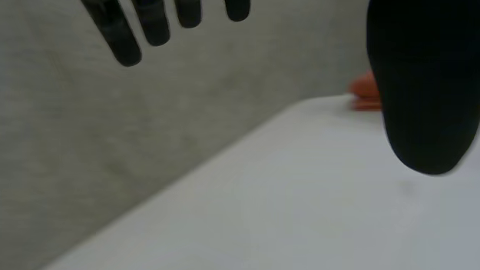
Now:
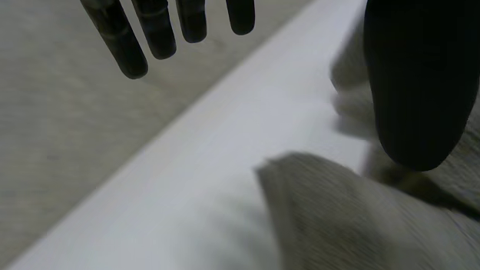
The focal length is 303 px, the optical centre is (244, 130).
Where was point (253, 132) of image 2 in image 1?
[190, 257]
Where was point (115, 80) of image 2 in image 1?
[76, 167]
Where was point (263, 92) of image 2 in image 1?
[211, 208]
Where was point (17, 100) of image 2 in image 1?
out of view
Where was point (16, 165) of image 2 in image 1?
out of view
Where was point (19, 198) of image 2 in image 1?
out of view
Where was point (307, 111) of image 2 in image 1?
[241, 248]
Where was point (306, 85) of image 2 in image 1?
[248, 214]
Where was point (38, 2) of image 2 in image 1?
[20, 90]
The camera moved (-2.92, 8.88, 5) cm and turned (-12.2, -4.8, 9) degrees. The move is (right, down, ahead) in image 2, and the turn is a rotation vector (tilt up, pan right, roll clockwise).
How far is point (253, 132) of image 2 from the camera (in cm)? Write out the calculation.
Match in image 1: (190, 257)
Lens distortion: small
Corrected for the turn = (190, 257) rotated by (12.2, 4.8, -9) degrees = (233, 190)
Parallax in y = 190 - 132 = 58 px
Pixels from centre = 190 - 130 = 60 px
Depth = (focal length * move down - pixels from centre * move ahead) / parallax = (303 * 8.88 - 60 * 5) / 58 = (2690.64 - 300) / 58 = 2390.64 / 58 = 41.2 cm
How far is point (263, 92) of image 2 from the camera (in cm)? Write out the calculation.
Match in image 1: (211, 208)
Lens distortion: small
Corrected for the turn = (211, 208) rotated by (12.2, 4.8, -9) degrees = (244, 144)
Parallax in y = 144 - 92 = 52 px
Pixels from centre = 144 - 130 = 14 px
Depth = (focal length * move down - pixels from centre * move ahead) / parallax = (303 * 8.88 - 14 * 5) / 52 = (2690.64 - 70) / 52 = 2620.64 / 52 = 50.4 cm
